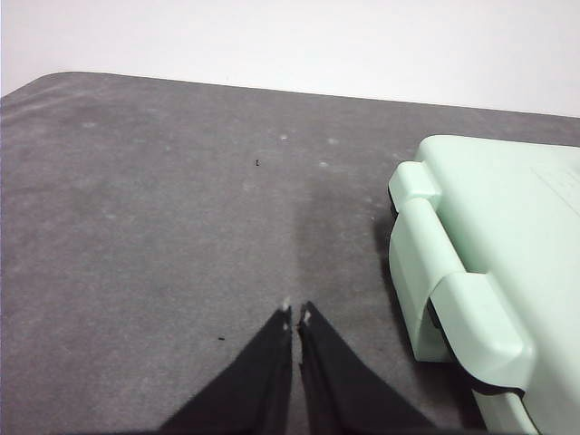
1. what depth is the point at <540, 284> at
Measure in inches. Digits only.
7.5
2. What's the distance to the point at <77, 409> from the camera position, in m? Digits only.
0.211
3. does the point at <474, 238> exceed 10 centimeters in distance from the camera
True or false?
True.
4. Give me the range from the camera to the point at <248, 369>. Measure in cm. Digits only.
8.3
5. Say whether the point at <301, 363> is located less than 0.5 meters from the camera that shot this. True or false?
True.
